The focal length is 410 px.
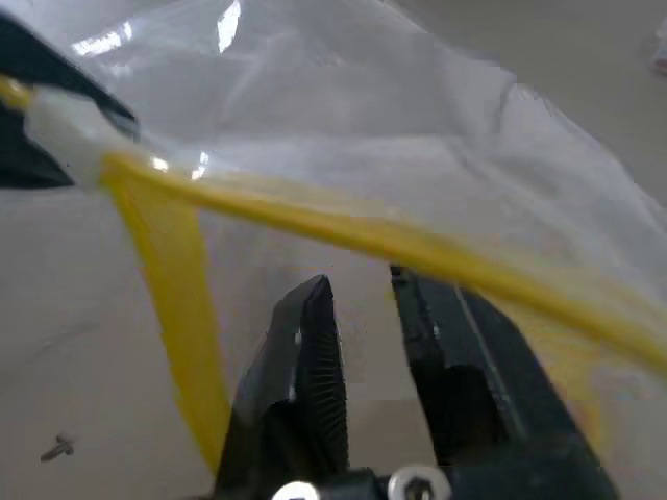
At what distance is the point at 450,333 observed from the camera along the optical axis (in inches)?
2.64

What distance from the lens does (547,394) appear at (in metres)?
0.059

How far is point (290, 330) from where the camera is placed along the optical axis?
0.246 ft

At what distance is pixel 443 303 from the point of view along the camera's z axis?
73mm

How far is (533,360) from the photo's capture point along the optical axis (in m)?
0.063

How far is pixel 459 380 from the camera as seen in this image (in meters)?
0.063

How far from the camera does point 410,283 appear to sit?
0.080 metres

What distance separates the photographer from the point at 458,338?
2.61 inches

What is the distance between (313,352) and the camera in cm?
7.3
